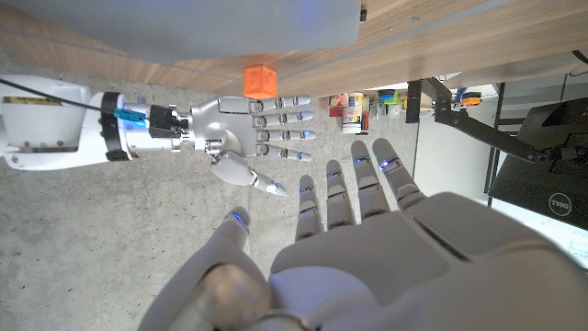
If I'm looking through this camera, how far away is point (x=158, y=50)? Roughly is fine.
Point (x=158, y=50) appears at a camera distance of 0.31 m.
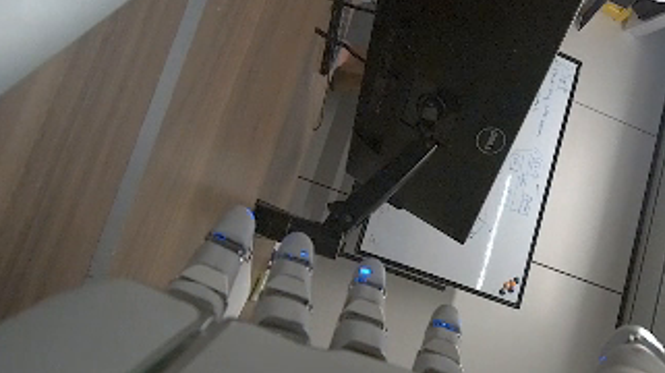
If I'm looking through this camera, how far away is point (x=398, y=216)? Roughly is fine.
Point (x=398, y=216) appears at a camera distance of 2.02 m.
